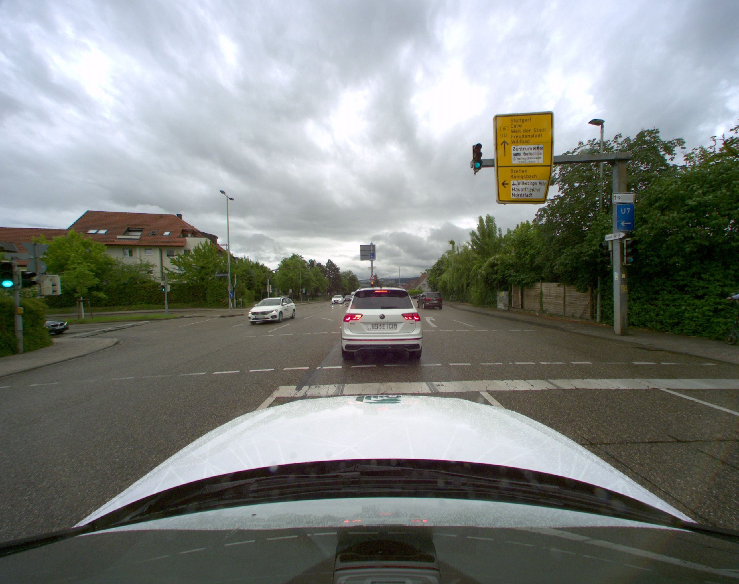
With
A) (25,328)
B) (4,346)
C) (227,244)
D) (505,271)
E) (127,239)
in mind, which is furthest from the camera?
(127,239)

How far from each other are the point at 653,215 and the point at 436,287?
1574 inches

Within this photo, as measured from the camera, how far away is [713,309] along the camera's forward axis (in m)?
8.67

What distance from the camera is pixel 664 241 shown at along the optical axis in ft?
28.1

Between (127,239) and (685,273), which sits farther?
(127,239)

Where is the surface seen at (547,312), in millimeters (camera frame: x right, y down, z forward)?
(10165, 1255, 16271)

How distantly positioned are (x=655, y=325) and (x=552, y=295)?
6241mm

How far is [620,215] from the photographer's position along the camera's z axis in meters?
9.55

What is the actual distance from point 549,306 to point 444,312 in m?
7.23

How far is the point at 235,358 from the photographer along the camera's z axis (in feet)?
22.7

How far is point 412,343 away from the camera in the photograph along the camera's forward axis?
564cm

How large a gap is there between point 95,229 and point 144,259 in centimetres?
792

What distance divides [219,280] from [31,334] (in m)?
27.8

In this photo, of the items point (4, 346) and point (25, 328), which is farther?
point (25, 328)

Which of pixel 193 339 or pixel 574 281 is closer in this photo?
pixel 193 339

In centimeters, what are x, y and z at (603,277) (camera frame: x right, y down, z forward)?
(1033, -59, 1247)

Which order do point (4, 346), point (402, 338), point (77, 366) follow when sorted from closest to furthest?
point (402, 338)
point (77, 366)
point (4, 346)

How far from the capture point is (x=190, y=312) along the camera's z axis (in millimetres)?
30977

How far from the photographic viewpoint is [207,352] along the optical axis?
26.3 feet

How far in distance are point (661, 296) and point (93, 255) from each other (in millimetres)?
48066

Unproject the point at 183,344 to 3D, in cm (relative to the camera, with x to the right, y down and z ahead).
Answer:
(-673, 187, 974)

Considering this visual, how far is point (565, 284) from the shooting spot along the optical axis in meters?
14.8

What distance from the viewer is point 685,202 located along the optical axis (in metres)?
7.72
